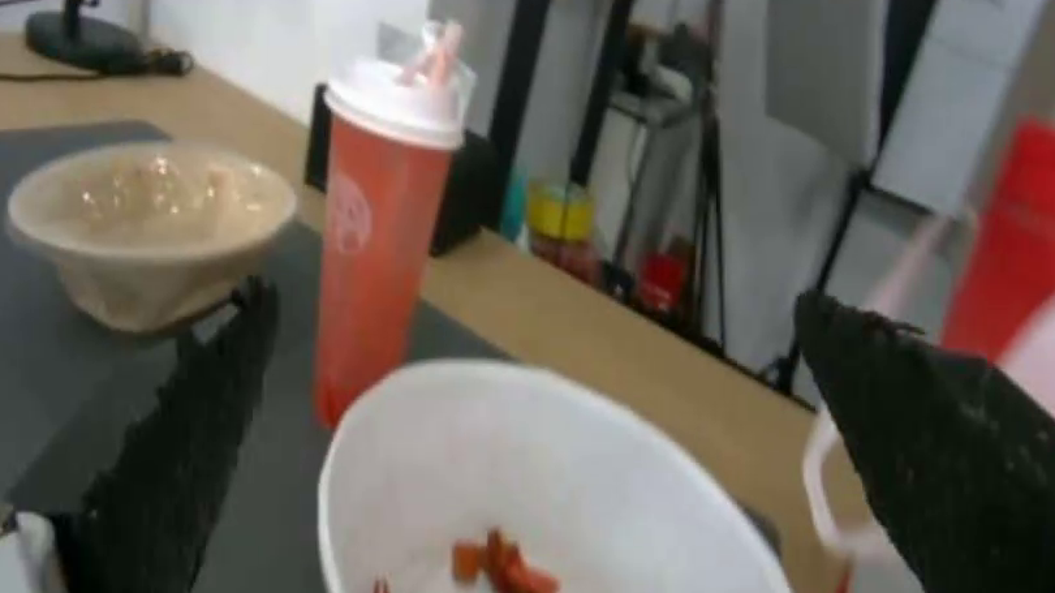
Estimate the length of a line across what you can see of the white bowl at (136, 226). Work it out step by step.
Physical span ~ 16.6 cm
Endpoints: (68, 292), (217, 149)
Apparent span = sqrt((217 - 68)**2 + (292 - 149)**2) = 207 px
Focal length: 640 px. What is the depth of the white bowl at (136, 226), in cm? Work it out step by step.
Distance from the camera = focal length * physical span / apparent span = 640 * 16.6 / 207 = 51.3 cm
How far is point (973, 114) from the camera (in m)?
2.164
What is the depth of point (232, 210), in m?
0.557
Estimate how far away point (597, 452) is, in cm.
39.0
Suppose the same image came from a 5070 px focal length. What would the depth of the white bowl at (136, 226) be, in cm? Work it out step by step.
Distance from the camera = focal length * physical span / apparent span = 5070 * 16.6 / 207 = 406.6 cm
